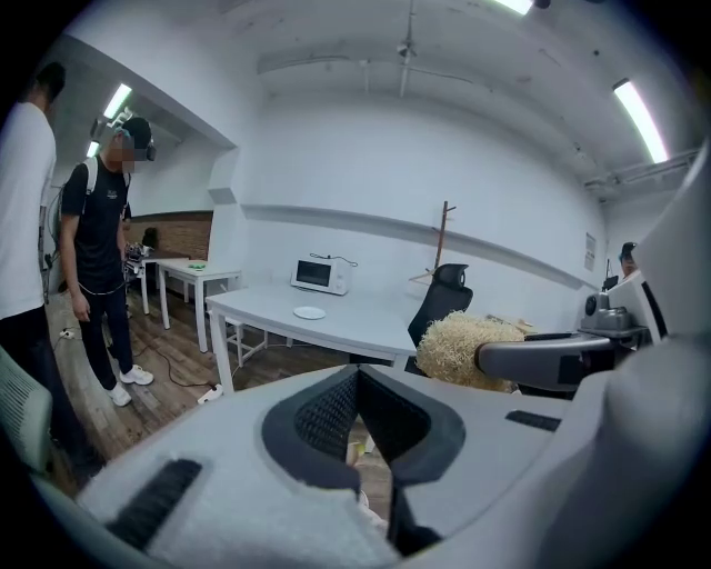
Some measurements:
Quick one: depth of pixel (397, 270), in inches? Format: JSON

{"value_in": 64.3}

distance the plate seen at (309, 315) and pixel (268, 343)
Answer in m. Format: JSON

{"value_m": 1.253}

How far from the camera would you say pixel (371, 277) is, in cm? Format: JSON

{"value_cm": 165.9}

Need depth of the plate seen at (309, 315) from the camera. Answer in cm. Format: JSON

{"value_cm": 73.7}

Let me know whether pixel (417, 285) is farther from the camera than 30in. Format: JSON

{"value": true}

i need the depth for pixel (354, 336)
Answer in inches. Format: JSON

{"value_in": 24.9}

